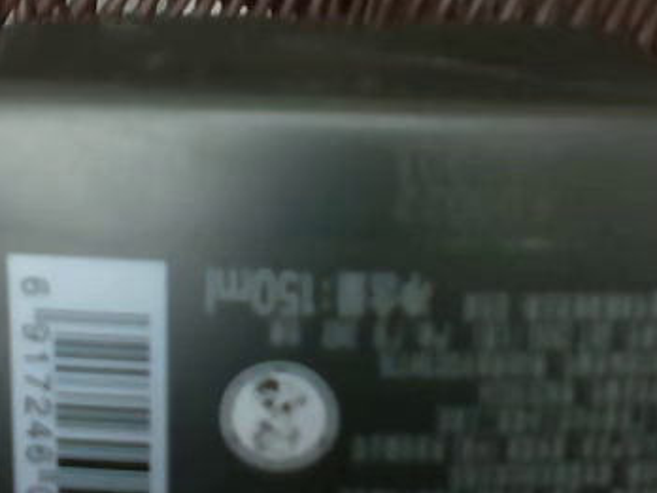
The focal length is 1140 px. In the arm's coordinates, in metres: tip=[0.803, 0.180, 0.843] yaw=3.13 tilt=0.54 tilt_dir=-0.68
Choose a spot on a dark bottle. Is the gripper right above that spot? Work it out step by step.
Dark bottle: at (342, 337)
Spot straight below the gripper: (325, 432)
Error right in the picture ≈ 0.019 m
Error up in the picture ≈ 0.021 m
Picture right, in the arm's axes = (cos(yaw), sin(yaw)) = (cos(3.13), sin(3.13)) = (-1.000, 0.012)
Picture up, in the arm's axes = (-sin(yaw), cos(yaw)) = (-0.012, -1.000)
Move = error right × picture right + error up × picture up = 0.019 × (-1.000, 0.012) + 0.021 × (-0.012, -1.000) = (-0.019, -0.021) m
Goal = tip + move = (0.803, 0.180) + (-0.019, -0.021) = (0.784, 0.159) m
Distance to move = √((-0.019)² + (-0.021)²) = 0.028 m
Lined up (within 0.02 m)? 0.028 ≥ 0.02, so no
